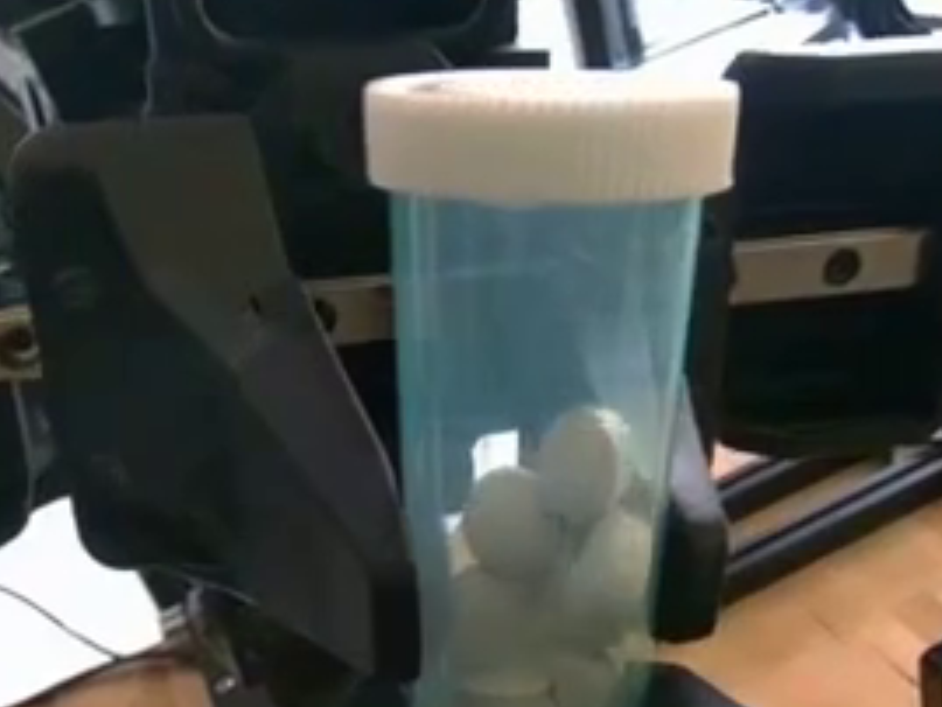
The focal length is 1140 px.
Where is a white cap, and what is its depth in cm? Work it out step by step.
Position in the image: (520, 138)
Edges: (365, 138), (733, 138)
Apparent span = 733 - 365 = 368 px
Actual span ≈ 2.7 cm
Distance = focal length × actual span / apparent span = 1140 × 2.7 / 368 = 8.4 cm
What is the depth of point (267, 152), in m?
0.148
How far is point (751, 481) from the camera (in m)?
0.641
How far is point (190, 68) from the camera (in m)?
0.150
